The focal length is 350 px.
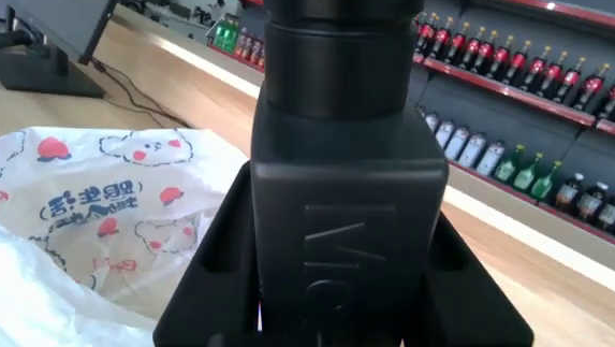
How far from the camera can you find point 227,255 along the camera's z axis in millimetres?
85

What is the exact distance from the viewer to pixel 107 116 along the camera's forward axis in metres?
0.65

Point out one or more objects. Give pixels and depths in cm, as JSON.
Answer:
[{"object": "shopping bag", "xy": [73, 211], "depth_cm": 37.8}, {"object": "dark bottle", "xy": [568, 192], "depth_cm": 172.0}]

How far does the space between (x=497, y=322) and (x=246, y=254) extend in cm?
5.4

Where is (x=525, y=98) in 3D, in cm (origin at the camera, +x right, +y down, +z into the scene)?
(105.0, -36.1, 173.5)

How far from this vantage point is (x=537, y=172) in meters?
1.83

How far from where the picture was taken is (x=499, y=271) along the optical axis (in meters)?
0.48

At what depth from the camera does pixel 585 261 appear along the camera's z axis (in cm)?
36.4

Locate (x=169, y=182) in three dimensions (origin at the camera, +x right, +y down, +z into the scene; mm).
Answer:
(-164, 11, 414)

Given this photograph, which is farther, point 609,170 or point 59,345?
point 609,170

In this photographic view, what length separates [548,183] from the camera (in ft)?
5.79

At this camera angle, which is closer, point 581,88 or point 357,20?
point 357,20

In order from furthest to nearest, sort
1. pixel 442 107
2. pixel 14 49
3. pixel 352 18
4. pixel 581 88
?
1. pixel 442 107
2. pixel 581 88
3. pixel 14 49
4. pixel 352 18

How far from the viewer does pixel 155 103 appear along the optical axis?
2.607 ft

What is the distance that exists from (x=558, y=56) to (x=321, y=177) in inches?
85.75

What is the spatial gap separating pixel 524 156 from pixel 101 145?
6.779 ft

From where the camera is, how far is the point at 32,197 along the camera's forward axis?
1.108ft
